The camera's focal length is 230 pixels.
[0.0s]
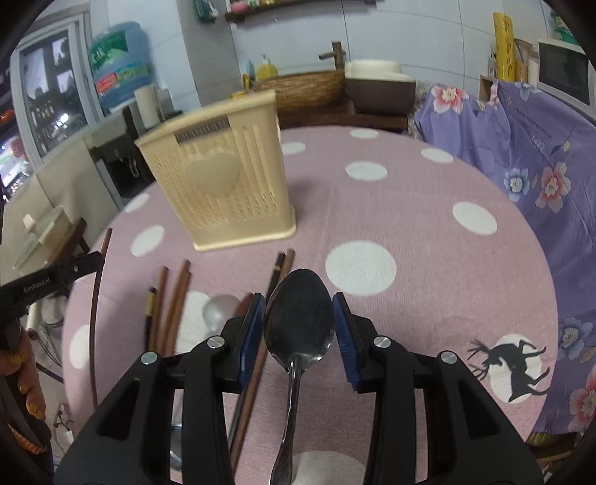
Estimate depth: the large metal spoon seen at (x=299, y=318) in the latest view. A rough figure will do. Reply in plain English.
Roughly 10 cm from the viewpoint.
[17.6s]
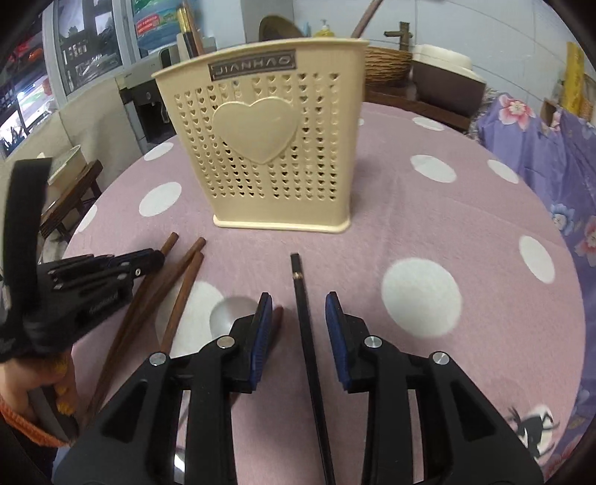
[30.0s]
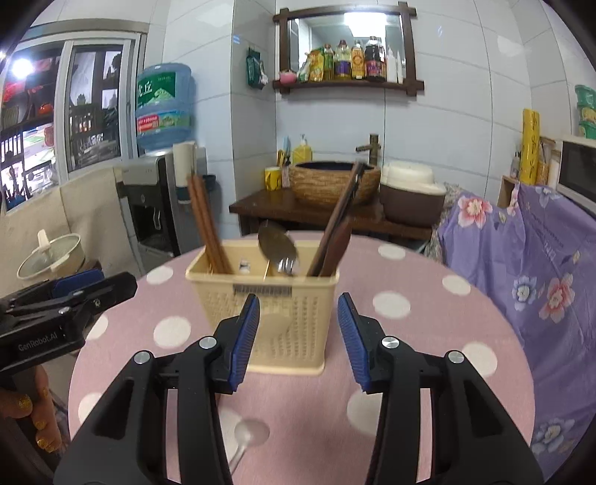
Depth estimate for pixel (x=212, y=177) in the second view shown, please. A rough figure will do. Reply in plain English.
It's roughly 17 cm from the lens.
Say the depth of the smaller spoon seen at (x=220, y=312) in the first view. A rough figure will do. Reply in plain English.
Approximately 20 cm.
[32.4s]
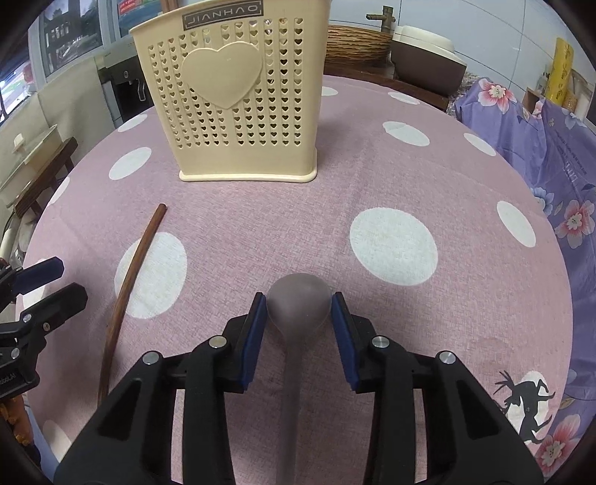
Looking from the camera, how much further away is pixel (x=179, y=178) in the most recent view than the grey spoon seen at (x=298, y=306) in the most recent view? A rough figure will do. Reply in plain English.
8 cm farther.
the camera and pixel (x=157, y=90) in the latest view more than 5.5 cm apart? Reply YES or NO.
YES
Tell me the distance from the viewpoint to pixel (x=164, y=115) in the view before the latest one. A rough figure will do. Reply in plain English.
I'd say 70 cm.
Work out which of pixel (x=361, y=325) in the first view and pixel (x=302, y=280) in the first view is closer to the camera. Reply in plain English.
Pixel (x=361, y=325) in the first view is closer.
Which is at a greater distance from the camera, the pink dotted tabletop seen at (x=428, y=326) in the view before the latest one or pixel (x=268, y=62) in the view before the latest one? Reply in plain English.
Pixel (x=268, y=62) in the view before the latest one is deeper.
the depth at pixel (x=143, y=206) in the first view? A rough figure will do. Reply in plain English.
41 cm from the camera.
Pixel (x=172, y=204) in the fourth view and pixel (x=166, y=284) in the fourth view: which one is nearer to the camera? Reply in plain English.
Pixel (x=166, y=284) in the fourth view, by the look of it.
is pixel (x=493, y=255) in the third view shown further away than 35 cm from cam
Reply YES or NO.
YES
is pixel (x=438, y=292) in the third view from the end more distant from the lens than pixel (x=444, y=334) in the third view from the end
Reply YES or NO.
YES
